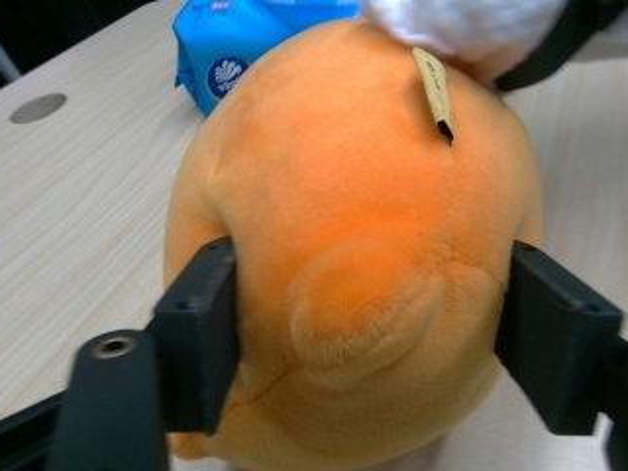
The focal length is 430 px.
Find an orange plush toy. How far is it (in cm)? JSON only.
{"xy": [371, 212], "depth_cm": 7.4}
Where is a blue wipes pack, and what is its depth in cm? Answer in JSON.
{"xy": [228, 30], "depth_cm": 26.8}
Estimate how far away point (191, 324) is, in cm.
6.6
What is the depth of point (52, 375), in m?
0.186
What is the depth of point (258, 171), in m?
0.082
